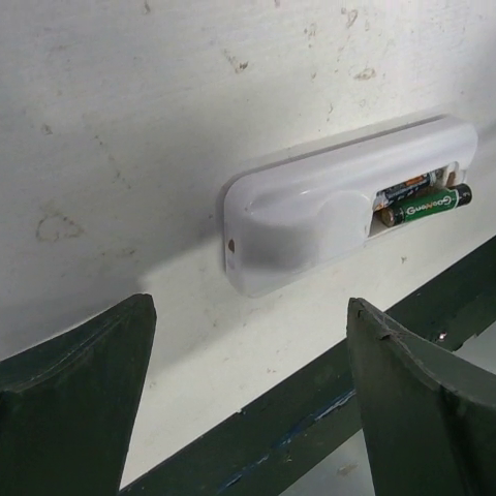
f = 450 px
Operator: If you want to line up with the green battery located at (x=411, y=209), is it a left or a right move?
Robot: From what I can see, right.
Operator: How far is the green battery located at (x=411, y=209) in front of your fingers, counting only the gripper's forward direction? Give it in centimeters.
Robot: The green battery located at (x=411, y=209): 5.5 centimetres.
